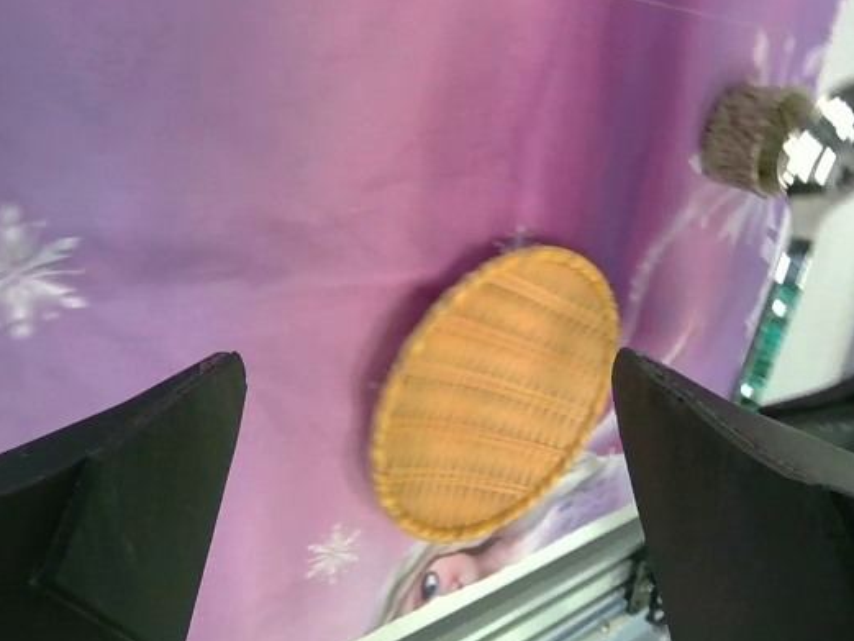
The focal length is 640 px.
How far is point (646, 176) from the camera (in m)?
0.391
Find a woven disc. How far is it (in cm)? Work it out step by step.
Pixel: (490, 405)
Edges: (395, 520), (594, 268)
Size in the image = √((594 − 395)² + (520 − 268)²) = 321 px
Actual size ≈ 17.4 cm
Depth = focal length × actual size ÷ size in the image = 640 × 17.4 ÷ 321 = 34.7 cm
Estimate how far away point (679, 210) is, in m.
0.424
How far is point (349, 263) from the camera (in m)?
0.282
